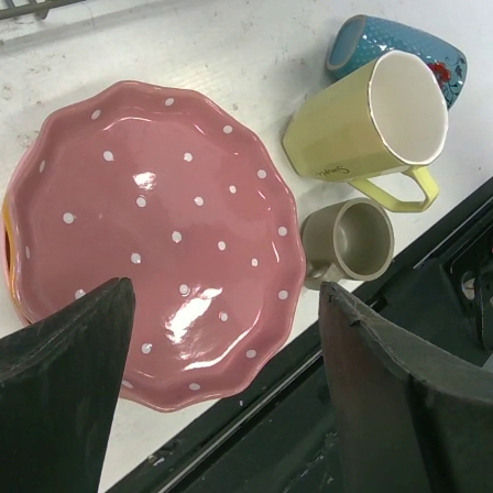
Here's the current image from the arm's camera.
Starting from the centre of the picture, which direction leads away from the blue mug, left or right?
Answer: left
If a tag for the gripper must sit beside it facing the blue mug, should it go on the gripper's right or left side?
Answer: right
